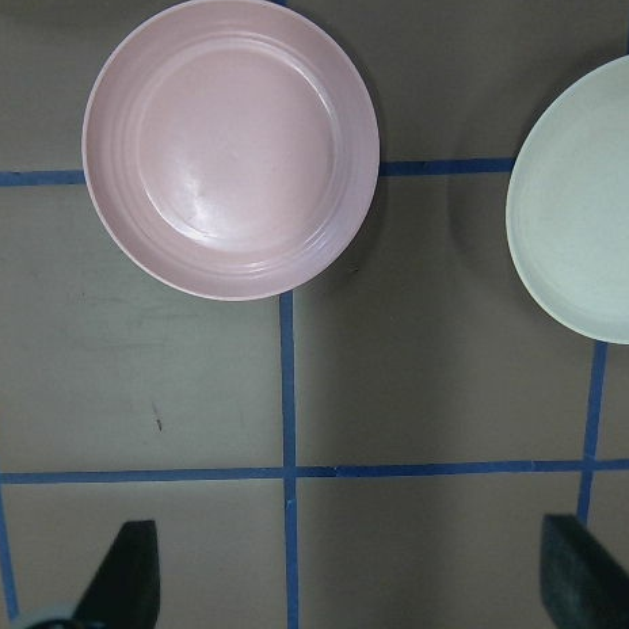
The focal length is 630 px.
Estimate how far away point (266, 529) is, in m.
0.54
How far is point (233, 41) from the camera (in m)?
0.43
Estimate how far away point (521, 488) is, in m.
0.53
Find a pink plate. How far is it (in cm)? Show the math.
Pixel: (231, 144)
Endpoints: (83, 148), (377, 148)
Size in the image = 377 - 83 = 294 px
Physical size ≈ 20.4 cm
Distance from the camera = focal length · physical size / size in the image = 630 · 20.4 / 294 = 43.7 cm
